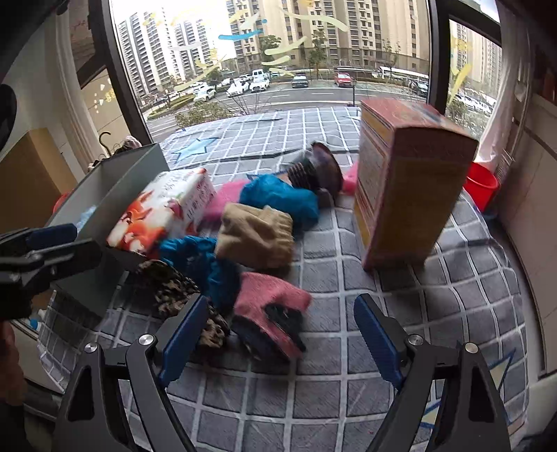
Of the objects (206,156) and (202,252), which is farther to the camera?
(206,156)

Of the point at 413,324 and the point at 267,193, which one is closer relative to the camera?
the point at 413,324

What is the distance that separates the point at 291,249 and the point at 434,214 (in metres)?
0.127

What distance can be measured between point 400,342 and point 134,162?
443 mm

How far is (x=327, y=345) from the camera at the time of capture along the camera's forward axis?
163mm

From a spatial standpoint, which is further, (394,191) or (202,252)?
(202,252)

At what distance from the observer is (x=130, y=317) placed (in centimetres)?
20.0

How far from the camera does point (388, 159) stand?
0.377 ft

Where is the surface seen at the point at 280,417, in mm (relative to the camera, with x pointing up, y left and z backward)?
(-140, -1, -127)

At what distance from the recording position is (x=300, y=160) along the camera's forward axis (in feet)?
0.843

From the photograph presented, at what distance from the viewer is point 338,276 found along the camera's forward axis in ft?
0.668

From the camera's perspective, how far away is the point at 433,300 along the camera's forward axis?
0.167m

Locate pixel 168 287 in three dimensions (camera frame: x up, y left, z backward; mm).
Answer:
(-43, 97, -167)

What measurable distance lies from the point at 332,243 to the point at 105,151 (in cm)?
146.6

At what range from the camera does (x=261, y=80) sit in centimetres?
81.4

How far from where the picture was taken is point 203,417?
0.422ft

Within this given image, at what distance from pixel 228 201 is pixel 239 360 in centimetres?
19.4

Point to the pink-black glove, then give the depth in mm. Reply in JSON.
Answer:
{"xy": [272, 313], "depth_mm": 149}
